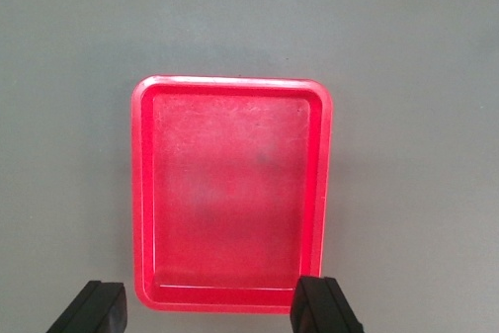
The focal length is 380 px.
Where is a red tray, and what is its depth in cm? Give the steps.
Location: (230, 151)
Edge pixels: (226, 312), (232, 78)
Size in pixels = √((232 − 226)² + (312 − 78)²) = 234 px
Real size ≈ 32.9 cm
Depth = focal length × real size ÷ size in pixels = 380 × 32.9 ÷ 234 = 53.4 cm
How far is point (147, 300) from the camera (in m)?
0.544
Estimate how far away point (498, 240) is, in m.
0.563
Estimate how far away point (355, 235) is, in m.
0.562
